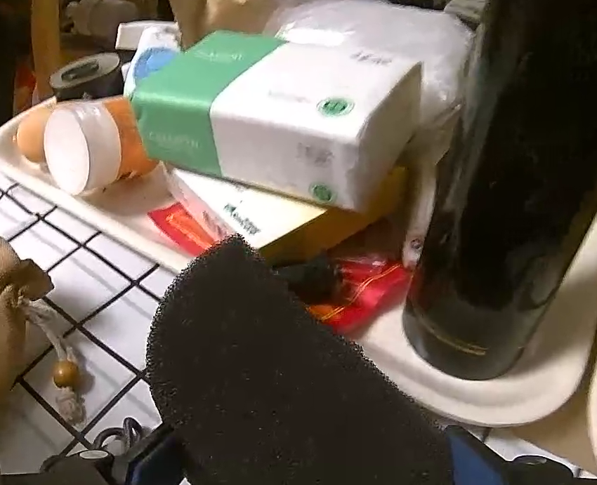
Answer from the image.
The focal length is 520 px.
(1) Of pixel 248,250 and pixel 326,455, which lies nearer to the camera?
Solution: pixel 326,455
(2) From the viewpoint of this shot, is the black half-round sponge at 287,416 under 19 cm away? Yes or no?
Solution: yes
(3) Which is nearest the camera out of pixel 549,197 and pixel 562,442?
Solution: pixel 549,197
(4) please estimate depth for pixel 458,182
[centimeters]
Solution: 19.7
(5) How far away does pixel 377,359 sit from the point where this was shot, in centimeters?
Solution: 23.1
